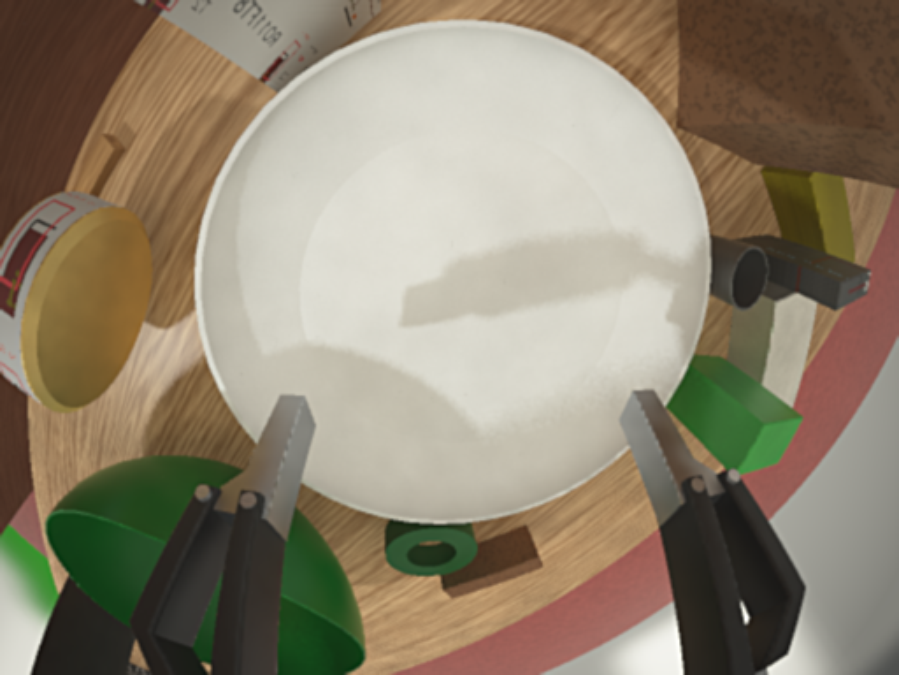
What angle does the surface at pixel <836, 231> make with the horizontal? 0 deg
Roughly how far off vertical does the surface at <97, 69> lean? 0 deg
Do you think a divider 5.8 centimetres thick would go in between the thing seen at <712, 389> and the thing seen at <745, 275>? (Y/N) N
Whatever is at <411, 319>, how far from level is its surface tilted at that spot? 0 deg
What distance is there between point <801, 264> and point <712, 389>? 8.1 centimetres
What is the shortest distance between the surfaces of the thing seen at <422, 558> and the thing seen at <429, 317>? 1.9 centimetres
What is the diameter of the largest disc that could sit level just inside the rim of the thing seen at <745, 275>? 3.0 centimetres
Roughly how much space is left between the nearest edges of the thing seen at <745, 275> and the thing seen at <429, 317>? 0.5 centimetres
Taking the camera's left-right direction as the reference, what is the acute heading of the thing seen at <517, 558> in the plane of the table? 23 deg
